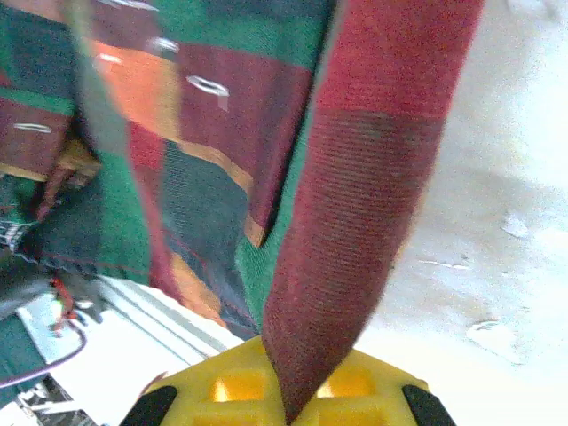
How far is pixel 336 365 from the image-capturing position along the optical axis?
0.232 ft

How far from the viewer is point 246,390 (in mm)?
72

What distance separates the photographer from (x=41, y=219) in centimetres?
21.2

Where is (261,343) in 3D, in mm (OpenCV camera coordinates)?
(-5, 30, 82)

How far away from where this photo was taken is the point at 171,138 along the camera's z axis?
0.150m

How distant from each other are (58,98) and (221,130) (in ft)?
0.392

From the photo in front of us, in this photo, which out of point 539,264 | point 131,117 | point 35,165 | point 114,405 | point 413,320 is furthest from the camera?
point 114,405

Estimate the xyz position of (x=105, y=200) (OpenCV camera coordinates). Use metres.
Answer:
(-0.107, -0.010, 0.208)

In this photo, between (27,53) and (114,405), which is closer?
(27,53)

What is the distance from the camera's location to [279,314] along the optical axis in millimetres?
79

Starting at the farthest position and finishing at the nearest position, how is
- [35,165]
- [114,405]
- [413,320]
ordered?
[114,405] → [35,165] → [413,320]

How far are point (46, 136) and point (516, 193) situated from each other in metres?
0.220

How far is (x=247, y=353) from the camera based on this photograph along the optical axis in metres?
0.077

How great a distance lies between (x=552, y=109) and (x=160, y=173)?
0.149 m

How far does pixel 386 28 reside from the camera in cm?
6.8

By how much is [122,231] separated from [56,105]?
0.253ft

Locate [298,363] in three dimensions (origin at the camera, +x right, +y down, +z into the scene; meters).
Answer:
(0.003, 0.030, 0.070)

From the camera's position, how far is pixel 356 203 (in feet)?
0.230

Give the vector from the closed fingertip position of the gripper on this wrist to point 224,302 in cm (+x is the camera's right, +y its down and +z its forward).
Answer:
(-2.9, 0.6, 7.6)

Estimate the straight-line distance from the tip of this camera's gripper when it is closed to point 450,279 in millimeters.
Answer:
59

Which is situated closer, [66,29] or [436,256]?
[436,256]

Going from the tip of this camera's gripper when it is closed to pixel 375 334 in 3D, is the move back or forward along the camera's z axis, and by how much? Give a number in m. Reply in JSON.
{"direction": "forward", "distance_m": 0.051}

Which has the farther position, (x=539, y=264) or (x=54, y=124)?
(x=54, y=124)

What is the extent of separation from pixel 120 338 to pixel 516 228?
0.379 metres

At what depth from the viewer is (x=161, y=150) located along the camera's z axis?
0.521 feet

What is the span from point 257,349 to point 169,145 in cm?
10.6

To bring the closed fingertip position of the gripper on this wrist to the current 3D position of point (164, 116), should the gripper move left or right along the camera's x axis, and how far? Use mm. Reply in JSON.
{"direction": "left", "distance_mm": 51}
